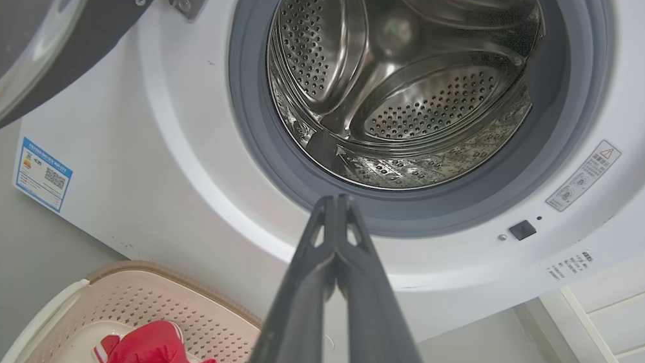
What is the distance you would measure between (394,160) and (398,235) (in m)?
0.37

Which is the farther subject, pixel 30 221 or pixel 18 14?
pixel 30 221

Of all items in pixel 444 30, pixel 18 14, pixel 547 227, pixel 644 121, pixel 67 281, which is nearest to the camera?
pixel 18 14

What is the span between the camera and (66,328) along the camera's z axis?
1.273 feet

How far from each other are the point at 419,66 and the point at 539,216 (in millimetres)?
414

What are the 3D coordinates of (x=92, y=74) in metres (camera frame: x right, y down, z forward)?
(-0.231, -0.107, 0.329)

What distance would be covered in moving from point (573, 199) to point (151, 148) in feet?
1.52

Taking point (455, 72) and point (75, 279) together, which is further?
point (455, 72)

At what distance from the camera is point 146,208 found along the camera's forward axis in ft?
1.40

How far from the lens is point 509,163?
34.1 cm

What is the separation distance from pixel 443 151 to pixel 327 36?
350 mm

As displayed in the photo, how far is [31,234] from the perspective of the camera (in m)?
0.47

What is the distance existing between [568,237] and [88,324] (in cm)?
61.6

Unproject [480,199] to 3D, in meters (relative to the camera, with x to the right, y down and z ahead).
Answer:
(0.176, 0.021, 0.347)

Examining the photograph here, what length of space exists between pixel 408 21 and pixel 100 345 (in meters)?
0.72

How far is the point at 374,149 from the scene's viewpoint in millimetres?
746

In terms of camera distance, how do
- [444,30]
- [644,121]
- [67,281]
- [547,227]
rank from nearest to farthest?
[644,121], [547,227], [67,281], [444,30]

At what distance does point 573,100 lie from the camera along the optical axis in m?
0.26

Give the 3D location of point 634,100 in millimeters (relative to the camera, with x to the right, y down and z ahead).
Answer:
(272, -71, 253)

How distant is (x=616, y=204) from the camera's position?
0.968ft

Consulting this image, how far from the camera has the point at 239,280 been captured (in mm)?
474

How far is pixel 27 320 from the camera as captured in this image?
0.41m

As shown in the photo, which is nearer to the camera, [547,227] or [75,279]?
[547,227]
